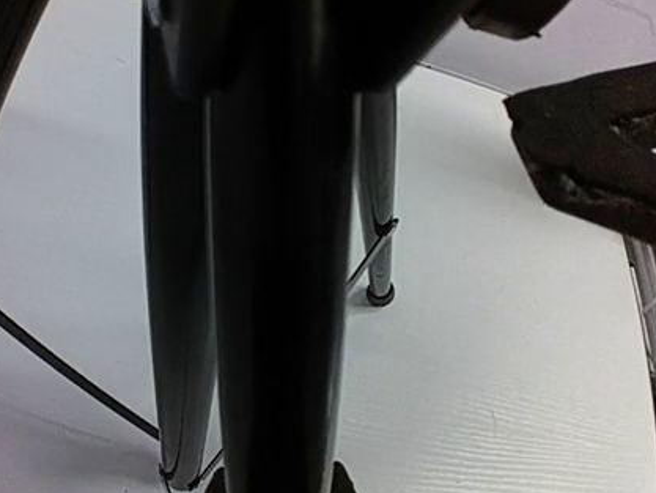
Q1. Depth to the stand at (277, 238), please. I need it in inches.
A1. That's 2.0 in.

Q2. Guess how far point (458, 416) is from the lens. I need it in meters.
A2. Point (458, 416) sits about 0.318 m away.

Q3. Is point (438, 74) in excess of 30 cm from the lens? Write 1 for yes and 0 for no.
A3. 1

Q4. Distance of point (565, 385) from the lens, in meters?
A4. The depth is 0.350 m.

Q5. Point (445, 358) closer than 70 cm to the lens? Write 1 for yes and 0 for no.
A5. 1

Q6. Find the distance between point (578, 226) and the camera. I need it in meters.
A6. 0.458 m from the camera.

